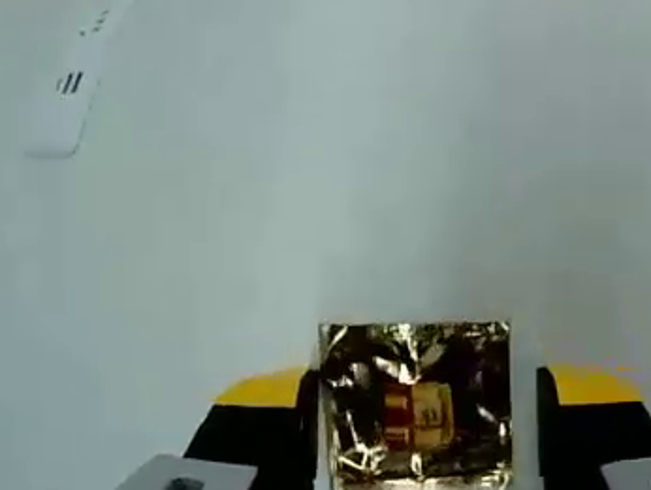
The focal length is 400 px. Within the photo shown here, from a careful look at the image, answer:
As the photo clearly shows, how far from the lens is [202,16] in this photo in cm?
16.6

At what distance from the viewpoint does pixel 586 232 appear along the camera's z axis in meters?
0.12

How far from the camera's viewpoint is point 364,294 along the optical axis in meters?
0.13

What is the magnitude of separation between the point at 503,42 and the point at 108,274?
192mm

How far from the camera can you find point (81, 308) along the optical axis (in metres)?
0.16

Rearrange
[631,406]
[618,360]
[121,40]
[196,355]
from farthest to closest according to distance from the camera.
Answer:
[121,40] > [196,355] > [618,360] > [631,406]

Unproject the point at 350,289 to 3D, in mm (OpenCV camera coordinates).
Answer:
(8, 15, 133)

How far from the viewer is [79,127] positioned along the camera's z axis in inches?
6.92

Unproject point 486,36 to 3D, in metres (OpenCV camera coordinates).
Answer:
(0.061, -0.082, 0.132)

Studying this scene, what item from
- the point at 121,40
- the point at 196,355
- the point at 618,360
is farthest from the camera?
the point at 121,40

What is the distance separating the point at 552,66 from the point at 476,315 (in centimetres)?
9.9

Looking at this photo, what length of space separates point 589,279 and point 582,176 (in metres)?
0.04

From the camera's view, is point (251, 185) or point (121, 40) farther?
point (121, 40)

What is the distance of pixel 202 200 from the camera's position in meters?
0.15

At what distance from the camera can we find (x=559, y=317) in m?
0.12

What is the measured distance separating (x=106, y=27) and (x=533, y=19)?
229 mm

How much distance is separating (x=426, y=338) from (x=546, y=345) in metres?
0.04

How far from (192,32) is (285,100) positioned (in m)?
0.07

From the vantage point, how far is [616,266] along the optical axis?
0.364ft

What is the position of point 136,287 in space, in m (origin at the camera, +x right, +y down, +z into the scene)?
(-0.080, 0.019, 0.153)

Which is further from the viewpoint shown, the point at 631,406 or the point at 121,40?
the point at 121,40

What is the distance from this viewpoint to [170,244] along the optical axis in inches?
5.96

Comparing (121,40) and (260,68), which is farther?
(121,40)
